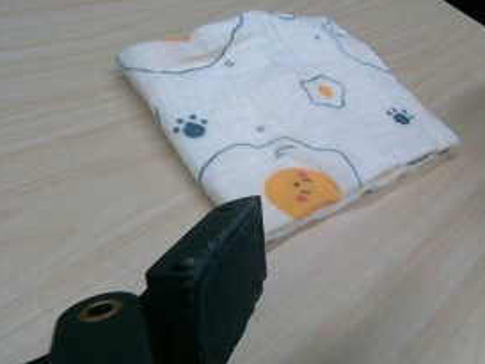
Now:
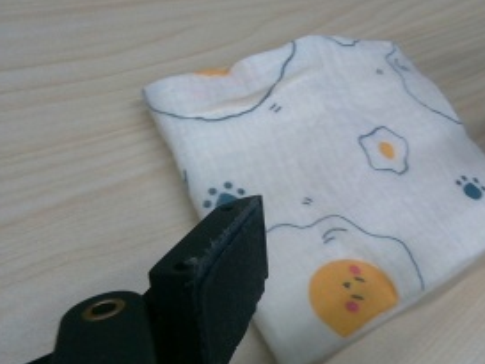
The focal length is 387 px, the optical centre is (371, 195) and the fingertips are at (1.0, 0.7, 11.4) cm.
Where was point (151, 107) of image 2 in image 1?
[124, 66]
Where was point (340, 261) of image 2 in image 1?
[290, 169]
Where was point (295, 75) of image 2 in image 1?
[244, 39]
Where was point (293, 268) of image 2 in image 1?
[252, 174]
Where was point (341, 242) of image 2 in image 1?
[291, 156]
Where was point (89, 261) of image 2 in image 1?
[81, 178]
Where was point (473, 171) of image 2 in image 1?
[402, 105]
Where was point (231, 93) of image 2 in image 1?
[191, 53]
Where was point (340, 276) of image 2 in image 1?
[290, 178]
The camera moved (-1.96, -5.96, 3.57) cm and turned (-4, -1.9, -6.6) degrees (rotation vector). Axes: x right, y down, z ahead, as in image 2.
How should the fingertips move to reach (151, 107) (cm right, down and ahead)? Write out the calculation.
Match in image 1: (124, 66)
Lens distortion: small
With the camera's turn undone = (124, 66) rotated by (4, 1.9, 6.6) degrees = (153, 11)
Parallax in y = 11 − 107 = -96 px
Pixels from centre = 11 − 195 = -184 px
Depth = (focal length × move down − pixels from centre × move ahead) ÷ parallax = (387 × (-5.96) − (-184) × 3.57) ÷ (-96) = (-2306.52 − (-656.88)) ÷ (-96) = -1649.64 ÷ (-96) = 17.2 cm
Right of the camera ≈ -9.9 cm
Down from the camera ≈ -4.0 cm
From the fingertips = (right, down, depth) − fingertips = (-9.9, -4.0, 17.2) − (1.0, 0.7, 11.4) = (-10.9, -4.7, 5.8) cm
Between the fingers? no
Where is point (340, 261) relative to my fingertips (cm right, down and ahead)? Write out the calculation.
Match in image 1: (290, 169)
Lens distortion: small
With the camera's turn undone = (290, 169) rotated by (4, 1.9, 6.6) degrees = (308, 134)
Parallax in y = 134 − 261 = -127 px
Pixels from centre = 134 − 195 = -61 px
Depth = (focal length × move down − pixels from centre × move ahead) ÷ parallax = (387 × (-5.96) − (-61) × 3.57) ÷ (-127) = (-2306.52 − (-217.77)) ÷ (-127) = -2088.75 ÷ (-127) = 16.4 cm
Right of the camera = (x − centre x) × depth ÷ focal length = (340 − 371) × 16.4 ÷ 387 = -1.3 cm
Down from the camera = (y − centre y) × depth ÷ focal length = (261 − 195) × 16.4 ÷ 387 = 2.8 cm
From the fingertips = (right, down, depth) − fingertips = (-1.3, 2.8, 16.4) − (1.0, 0.7, 11.4) = (-2.3, 2.1, 5.0) cm
Between the fingers? no
